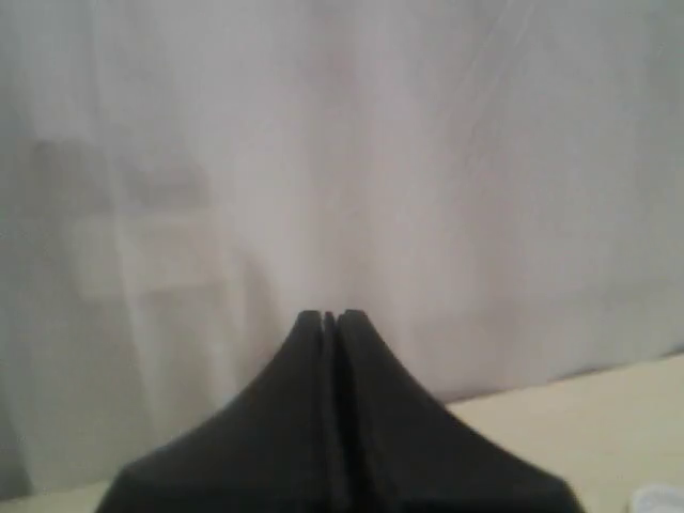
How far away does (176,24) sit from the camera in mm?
413

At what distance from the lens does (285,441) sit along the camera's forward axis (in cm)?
6.5

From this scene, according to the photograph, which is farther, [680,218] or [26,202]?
[680,218]

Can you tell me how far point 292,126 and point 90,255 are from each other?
206mm

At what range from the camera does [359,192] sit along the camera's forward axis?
1.682 ft

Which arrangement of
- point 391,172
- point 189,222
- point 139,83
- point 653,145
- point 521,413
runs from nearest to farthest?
point 139,83, point 189,222, point 391,172, point 653,145, point 521,413

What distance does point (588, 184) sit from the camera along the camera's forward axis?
58.5 centimetres

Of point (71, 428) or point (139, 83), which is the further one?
point (71, 428)

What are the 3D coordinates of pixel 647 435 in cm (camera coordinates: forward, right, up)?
(59.7, 34.5, -22.8)

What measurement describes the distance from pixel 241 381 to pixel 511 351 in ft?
1.08

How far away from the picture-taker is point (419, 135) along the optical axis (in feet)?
1.67

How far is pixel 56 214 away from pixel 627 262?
61.8cm

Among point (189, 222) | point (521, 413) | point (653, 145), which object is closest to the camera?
point (189, 222)

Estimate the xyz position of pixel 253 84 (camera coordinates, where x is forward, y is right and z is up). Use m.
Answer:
(0.446, -0.073, 0.125)

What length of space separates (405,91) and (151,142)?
23.0 centimetres

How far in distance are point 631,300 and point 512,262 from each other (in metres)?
0.19

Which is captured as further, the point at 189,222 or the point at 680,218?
the point at 680,218

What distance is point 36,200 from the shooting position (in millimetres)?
427

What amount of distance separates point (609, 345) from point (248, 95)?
0.56 m

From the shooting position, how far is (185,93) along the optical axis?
1.416ft

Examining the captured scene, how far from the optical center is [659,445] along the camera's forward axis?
58.3cm

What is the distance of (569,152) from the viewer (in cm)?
56.3

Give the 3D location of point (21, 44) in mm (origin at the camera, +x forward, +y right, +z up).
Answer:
(386, -231, 137)
